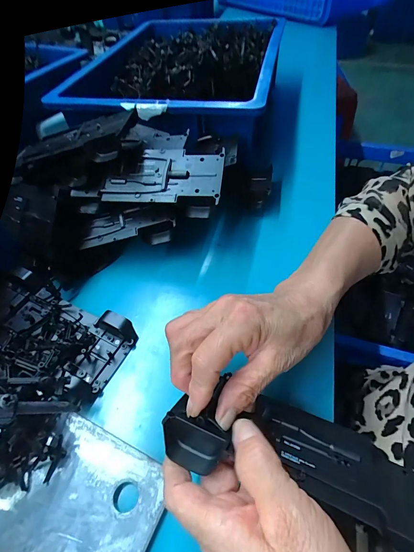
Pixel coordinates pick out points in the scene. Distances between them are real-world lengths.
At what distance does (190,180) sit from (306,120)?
0.700 metres

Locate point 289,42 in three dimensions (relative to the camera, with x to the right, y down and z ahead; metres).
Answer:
(0.152, -0.427, 0.547)

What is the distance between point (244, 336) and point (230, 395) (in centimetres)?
4.4

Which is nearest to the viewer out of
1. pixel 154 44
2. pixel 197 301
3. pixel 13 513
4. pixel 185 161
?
pixel 13 513

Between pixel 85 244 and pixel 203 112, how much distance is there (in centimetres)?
22.4

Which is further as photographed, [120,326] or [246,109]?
[246,109]

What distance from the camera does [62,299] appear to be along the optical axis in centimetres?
33.4

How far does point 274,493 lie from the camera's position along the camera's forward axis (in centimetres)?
14.9

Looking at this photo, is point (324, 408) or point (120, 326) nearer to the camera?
point (324, 408)

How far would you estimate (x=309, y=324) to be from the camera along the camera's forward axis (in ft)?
0.679

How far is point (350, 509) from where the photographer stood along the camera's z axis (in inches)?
6.22

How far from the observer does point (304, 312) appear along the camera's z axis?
208mm

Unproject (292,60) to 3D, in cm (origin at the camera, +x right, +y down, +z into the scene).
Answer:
(18.2, -45.6, 63.4)

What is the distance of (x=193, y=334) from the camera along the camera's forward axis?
0.659ft

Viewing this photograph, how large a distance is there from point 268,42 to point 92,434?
77.8cm

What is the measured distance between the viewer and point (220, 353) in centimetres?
18.1

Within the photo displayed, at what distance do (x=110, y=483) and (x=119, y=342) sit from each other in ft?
0.386

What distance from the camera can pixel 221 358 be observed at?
0.595ft

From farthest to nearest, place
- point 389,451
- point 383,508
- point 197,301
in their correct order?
1. point 197,301
2. point 389,451
3. point 383,508

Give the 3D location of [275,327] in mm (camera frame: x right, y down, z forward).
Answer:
(44, 33, 194)

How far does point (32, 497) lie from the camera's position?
8.58 inches

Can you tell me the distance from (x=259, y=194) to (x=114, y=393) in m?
0.293
